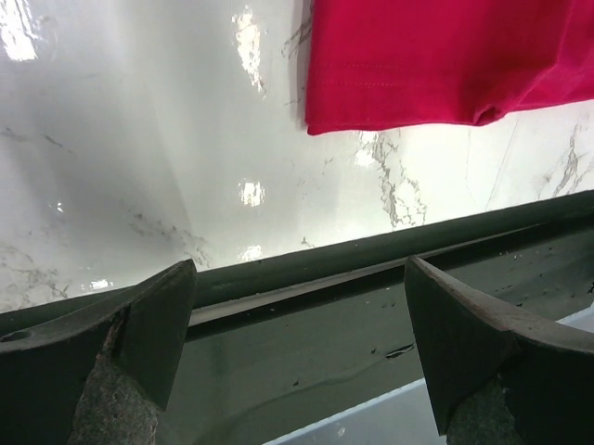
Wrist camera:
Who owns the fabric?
Can't tell from the photo
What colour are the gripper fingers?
Dark grey or black
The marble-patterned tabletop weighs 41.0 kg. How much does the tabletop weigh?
The tabletop weighs 41.0 kg.
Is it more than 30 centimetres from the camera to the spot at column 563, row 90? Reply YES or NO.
NO
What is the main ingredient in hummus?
Chickpeas
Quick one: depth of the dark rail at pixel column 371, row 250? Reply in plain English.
20.7 centimetres or so.
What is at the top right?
It is a piece of red fabric with a stitched hem.
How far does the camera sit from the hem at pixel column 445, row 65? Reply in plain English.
Around 15.4 centimetres.
